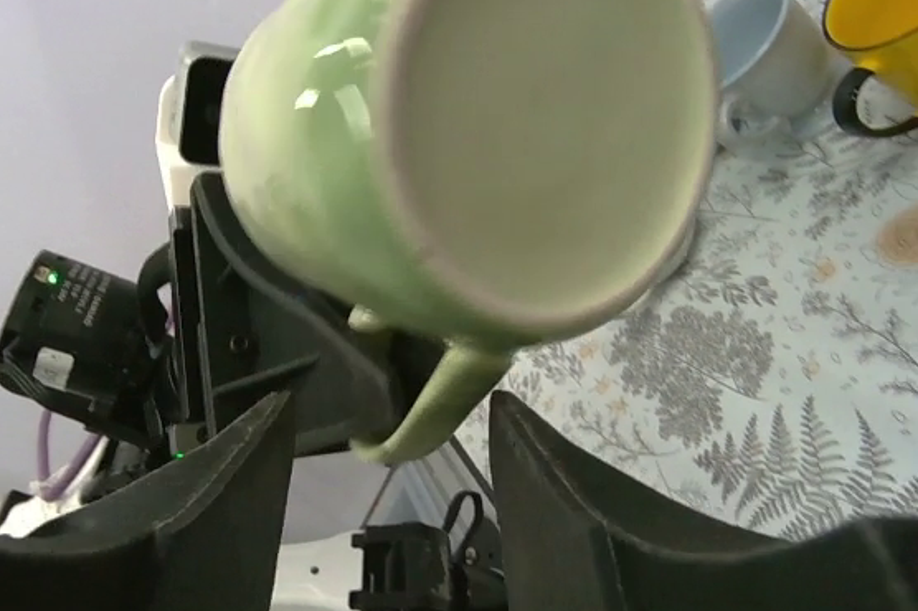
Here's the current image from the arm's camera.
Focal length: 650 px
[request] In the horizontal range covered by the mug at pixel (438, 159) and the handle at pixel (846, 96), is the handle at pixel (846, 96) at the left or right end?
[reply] right
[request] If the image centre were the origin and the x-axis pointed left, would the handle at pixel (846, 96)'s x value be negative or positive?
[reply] negative
